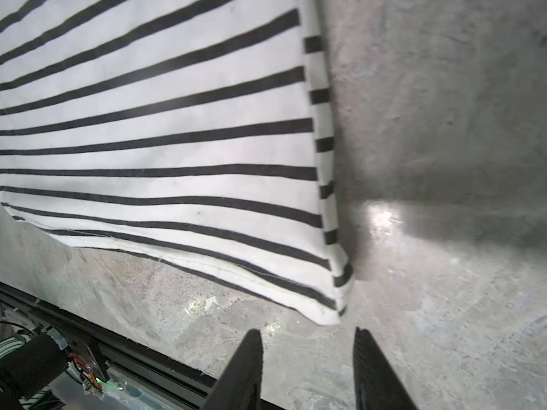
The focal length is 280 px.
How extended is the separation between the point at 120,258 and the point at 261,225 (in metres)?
0.181

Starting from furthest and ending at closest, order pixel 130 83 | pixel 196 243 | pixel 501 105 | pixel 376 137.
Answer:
pixel 196 243 > pixel 130 83 > pixel 376 137 > pixel 501 105

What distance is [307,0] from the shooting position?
10.1 centimetres

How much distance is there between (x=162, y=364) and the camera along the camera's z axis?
0.321 m

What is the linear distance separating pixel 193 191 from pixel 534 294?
17.0 cm

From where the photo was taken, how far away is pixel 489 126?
0.281 ft

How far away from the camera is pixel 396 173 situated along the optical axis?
10.9cm

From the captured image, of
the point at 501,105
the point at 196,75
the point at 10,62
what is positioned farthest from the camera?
the point at 10,62

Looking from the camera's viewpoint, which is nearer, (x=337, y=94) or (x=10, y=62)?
(x=337, y=94)

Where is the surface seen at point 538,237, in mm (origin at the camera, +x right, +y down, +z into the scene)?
(94, 11, 90)

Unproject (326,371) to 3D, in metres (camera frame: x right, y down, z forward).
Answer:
(0.034, 0.099, 0.182)

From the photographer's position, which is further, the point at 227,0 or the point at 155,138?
the point at 155,138

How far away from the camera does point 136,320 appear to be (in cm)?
31.5

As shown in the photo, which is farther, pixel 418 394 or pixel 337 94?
pixel 418 394

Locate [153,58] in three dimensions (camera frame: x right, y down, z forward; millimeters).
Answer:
(-63, -73, 152)

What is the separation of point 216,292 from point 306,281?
89 mm

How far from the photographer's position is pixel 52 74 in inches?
8.26

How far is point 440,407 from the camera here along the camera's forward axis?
14.4 cm

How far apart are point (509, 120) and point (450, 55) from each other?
0.028 metres

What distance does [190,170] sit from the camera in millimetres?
167

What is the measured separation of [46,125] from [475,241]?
0.991 feet

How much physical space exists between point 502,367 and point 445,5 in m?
0.140

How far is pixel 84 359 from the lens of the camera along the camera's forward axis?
430 mm
